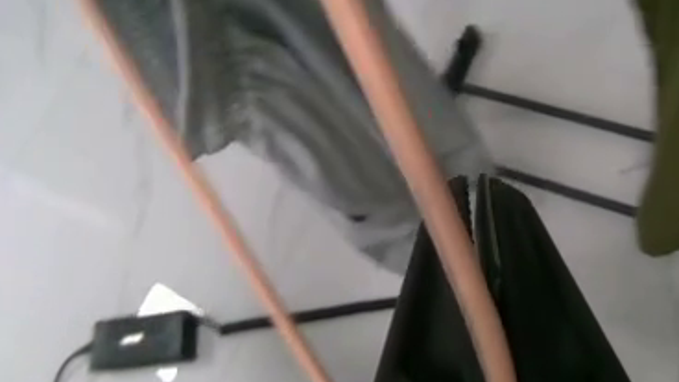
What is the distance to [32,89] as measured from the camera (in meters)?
1.651

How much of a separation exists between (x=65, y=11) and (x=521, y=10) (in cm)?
123.2

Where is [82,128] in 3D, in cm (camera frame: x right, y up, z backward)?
(-61.4, 14.9, -153.6)

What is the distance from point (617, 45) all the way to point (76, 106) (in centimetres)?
127.6

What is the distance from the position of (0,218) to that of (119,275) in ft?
1.258

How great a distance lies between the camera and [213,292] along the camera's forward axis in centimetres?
123.1

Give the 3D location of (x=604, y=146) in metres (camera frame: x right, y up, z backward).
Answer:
(0.487, 0.082, -1.043)

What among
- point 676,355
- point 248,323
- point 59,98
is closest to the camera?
point 676,355

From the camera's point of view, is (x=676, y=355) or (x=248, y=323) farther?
(x=248, y=323)

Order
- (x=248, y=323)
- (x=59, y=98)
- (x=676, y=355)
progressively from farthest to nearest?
(x=59, y=98) → (x=248, y=323) → (x=676, y=355)

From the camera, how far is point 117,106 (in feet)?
5.019

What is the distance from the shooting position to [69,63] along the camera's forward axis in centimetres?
164.9

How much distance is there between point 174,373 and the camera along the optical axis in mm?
1195

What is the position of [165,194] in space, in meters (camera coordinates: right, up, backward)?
(-0.378, -0.010, -1.372)

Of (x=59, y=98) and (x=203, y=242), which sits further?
(x=59, y=98)

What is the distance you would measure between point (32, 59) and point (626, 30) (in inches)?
58.55

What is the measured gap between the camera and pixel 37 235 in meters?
1.444

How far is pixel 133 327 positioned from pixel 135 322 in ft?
0.036

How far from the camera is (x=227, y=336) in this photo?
1183mm

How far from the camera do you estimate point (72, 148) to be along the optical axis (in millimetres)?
1520

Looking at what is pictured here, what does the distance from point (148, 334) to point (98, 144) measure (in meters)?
0.526

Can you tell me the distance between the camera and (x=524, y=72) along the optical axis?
3.816 feet
